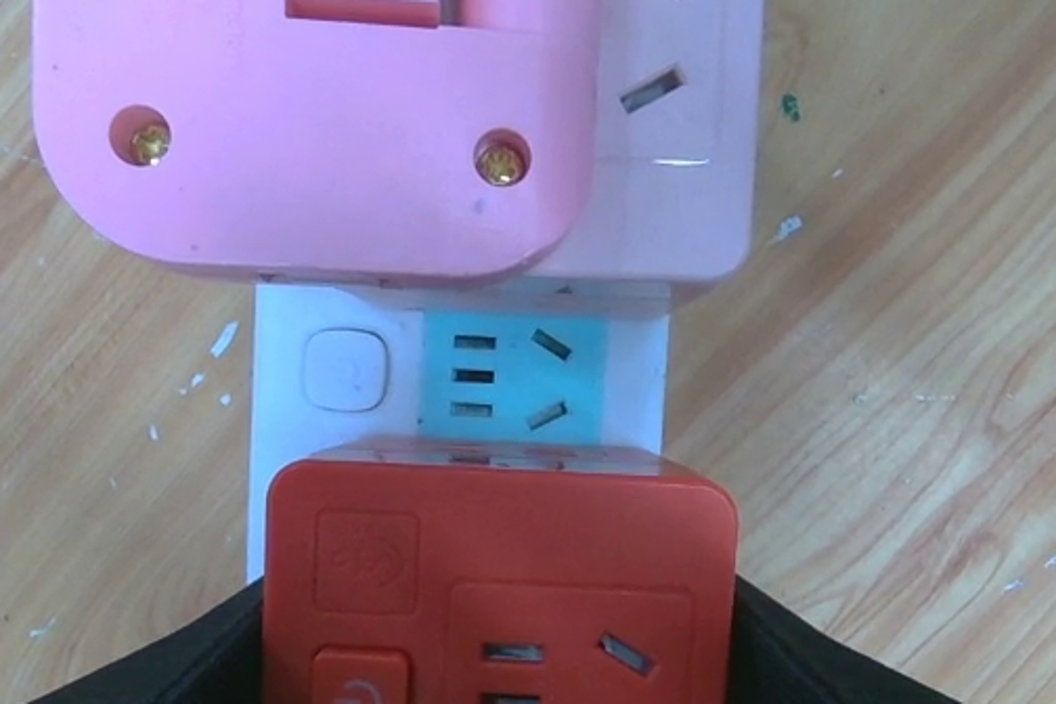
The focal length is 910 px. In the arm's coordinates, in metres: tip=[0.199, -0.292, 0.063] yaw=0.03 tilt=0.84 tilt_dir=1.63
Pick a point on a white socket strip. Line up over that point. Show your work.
White socket strip: at (323, 371)
Where the gripper would land: (508, 576)
Error right in the image ≈ -0.036 m
Error up in the image ≈ 0.034 m
Image right, in the arm's axes = (cos(yaw), sin(yaw)) = (cos(0.03), sin(0.03)) = (1.000, 0.030)
Image up, in the arm's axes = (-sin(yaw), cos(yaw)) = (-0.030, 1.000)
Move = error right × image right + error up × image up = -0.036 × (1.000, 0.030) + 0.034 × (-0.030, 1.000) = (-0.037, 0.033) m
New position = tip + move = (0.199, -0.292) + (-0.037, 0.033) = (0.162, -0.259) m
Distance to move = √((-0.037)² + 0.033²) = 0.050 m
Already lined up (within 0.02 m)? 0.050 ≥ 0.02, so no
